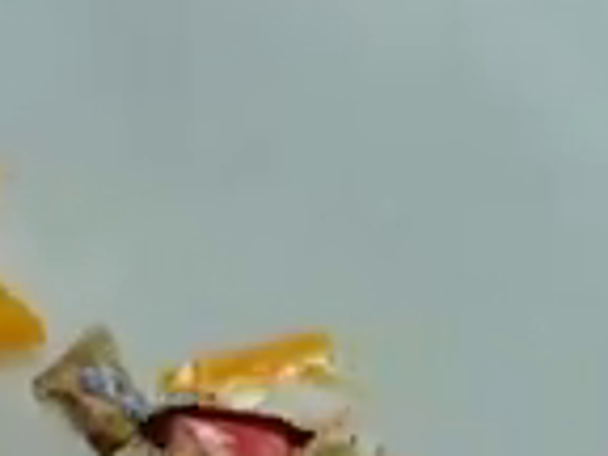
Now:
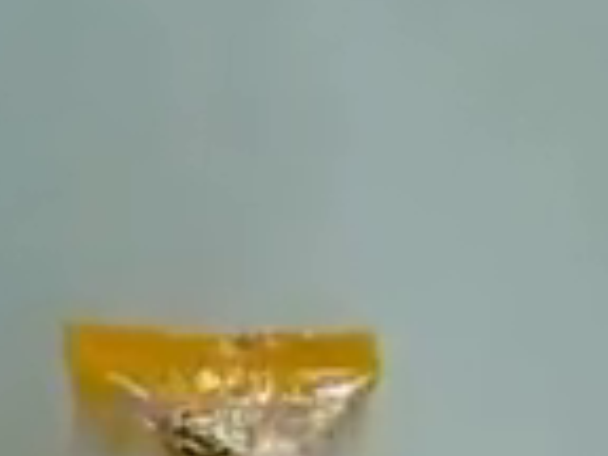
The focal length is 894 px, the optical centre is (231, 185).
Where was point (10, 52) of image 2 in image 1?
out of view
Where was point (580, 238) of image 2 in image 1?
[65, 133]
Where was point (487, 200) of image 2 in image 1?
[9, 122]
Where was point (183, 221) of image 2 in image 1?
out of view
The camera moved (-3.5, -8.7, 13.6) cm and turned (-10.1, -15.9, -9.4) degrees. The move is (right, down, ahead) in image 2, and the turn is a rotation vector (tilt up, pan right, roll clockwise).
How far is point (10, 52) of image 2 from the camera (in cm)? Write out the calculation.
Match in image 1: out of view, so can't triangulate
Depth by eye ~ 20.2 cm
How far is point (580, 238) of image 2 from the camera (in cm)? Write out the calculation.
Match in image 1: (65, 133)
Lens distortion: too large to triangulate
Depth by eye ~ 17.2 cm
